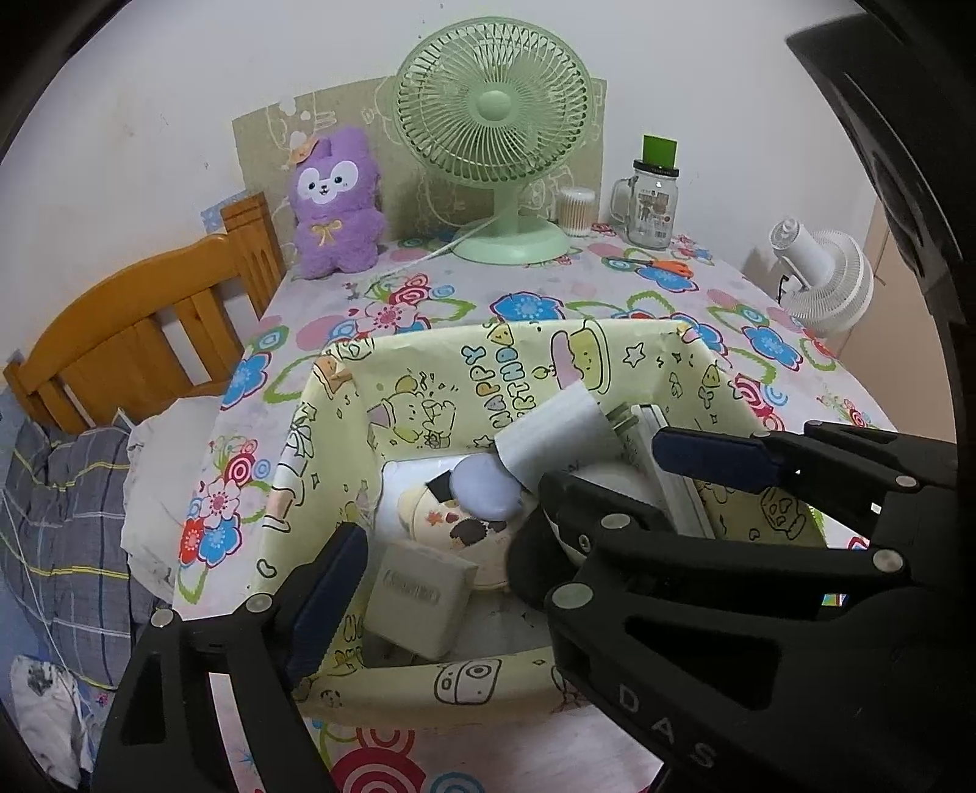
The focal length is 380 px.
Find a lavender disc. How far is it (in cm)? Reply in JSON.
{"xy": [485, 488], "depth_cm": 19.5}
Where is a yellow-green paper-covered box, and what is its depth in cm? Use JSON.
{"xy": [464, 373], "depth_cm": 18.6}
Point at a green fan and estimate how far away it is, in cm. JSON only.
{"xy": [495, 122], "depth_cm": 28.7}
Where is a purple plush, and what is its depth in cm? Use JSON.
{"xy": [336, 202], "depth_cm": 40.2}
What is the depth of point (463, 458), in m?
0.226
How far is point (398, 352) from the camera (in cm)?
17.5
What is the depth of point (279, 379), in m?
0.315
